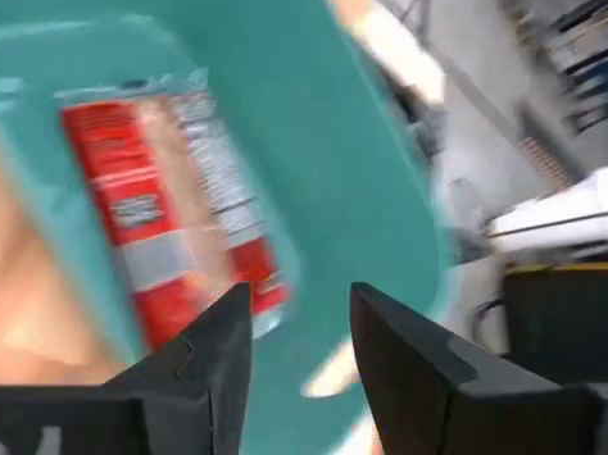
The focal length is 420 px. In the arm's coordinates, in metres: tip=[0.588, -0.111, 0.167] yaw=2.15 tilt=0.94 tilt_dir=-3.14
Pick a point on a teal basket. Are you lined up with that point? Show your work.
Teal basket: at (33, 44)
Spot straight below the gripper: (112, 348)
Gap right in the image ≈ -0.074 m
Gap up in the image ≈ 0.169 m
Image right, in the arm's axes = (cos(yaw), sin(yaw)) = (cos(2.15), sin(2.15)) = (-0.547, 0.837)
Image up, in the arm's axes = (-sin(yaw), cos(yaw)) = (-0.837, -0.547)
Move = gap right × image right + gap up × image up = -0.074 × (-0.547, 0.837) + 0.169 × (-0.837, -0.547) = (-0.101, -0.154) m
Goal = tip + move = (0.588, -0.111) + (-0.101, -0.154) = (0.487, -0.265) m
Distance to move = √((-0.101)² + (-0.154)²) = 0.184 m
Lined up (within 0.02 m)? 0.184 ≥ 0.02, so no
